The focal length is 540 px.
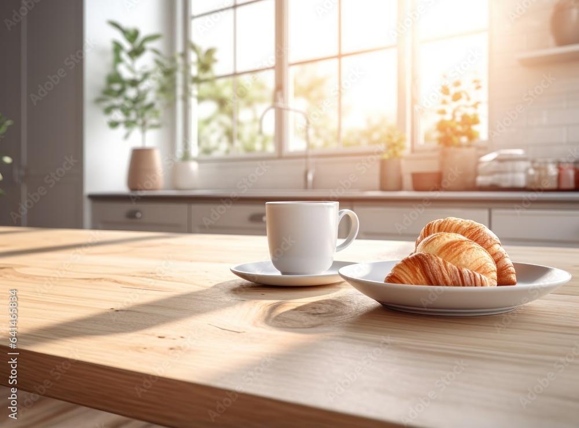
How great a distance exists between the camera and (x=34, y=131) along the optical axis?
12.8ft

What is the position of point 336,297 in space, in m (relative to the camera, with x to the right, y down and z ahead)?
(0.05, 0.09, 0.60)

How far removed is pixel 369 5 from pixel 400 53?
410 mm

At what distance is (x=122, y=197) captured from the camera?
3209 millimetres

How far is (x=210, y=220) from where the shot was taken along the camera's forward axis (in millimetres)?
2793

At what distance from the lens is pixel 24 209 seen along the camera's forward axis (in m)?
4.02

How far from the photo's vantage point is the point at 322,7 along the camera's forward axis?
3.46 m

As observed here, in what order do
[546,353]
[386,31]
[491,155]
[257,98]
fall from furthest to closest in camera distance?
[257,98] > [386,31] > [491,155] > [546,353]

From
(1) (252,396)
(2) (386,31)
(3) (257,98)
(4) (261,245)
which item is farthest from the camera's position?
(3) (257,98)

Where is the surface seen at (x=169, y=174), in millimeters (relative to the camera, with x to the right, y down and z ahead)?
(-927, -308, 4164)

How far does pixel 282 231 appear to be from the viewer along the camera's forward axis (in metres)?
0.68

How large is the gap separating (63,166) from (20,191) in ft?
1.83

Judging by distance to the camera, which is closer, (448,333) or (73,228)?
(448,333)

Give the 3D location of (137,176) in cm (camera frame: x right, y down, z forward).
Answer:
(-101, -25, 355)

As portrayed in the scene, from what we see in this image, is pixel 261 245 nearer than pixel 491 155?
Yes

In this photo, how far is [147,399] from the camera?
34 cm

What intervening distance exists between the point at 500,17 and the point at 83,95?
8.59ft

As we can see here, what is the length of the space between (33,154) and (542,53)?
3377 millimetres

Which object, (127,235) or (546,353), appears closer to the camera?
(546,353)

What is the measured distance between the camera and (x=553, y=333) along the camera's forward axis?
437 mm

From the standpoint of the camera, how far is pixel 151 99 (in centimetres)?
402

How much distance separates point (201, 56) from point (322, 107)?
1089 millimetres

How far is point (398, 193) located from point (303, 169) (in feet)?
4.13
